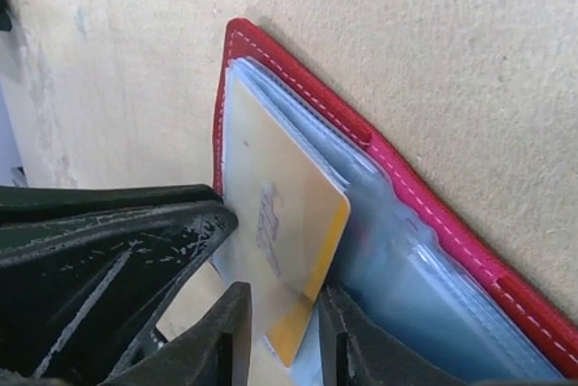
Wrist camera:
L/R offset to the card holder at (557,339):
right by 2.0in
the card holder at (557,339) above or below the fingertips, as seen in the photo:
below
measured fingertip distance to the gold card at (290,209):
1.0in
